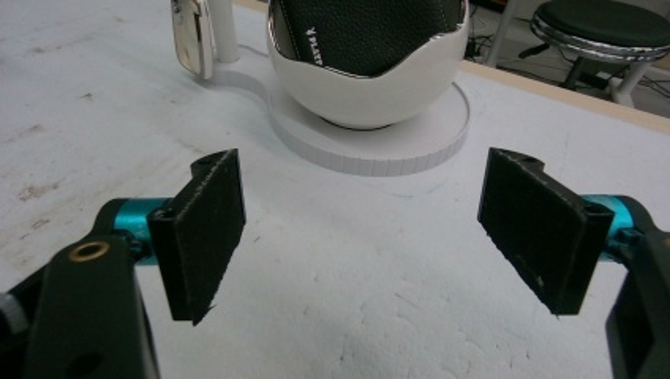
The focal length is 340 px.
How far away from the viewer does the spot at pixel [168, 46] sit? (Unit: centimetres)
roughly 36.9 cm
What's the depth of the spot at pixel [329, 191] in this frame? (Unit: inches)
roughly 8.9 in
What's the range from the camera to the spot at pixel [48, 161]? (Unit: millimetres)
roughly 235 mm
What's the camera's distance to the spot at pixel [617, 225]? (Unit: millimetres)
roughly 80 mm
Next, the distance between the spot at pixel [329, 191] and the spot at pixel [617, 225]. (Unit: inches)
roughly 6.4 in
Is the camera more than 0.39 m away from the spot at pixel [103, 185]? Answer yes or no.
no
